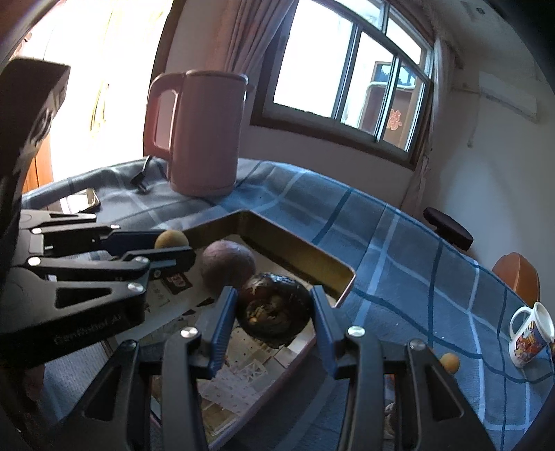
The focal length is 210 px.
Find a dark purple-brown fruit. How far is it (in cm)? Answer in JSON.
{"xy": [274, 306], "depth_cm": 10.0}
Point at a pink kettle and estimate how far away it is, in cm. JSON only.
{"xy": [201, 155], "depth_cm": 32.7}
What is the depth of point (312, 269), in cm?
22.1
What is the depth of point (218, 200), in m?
0.354
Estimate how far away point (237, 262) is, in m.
0.172
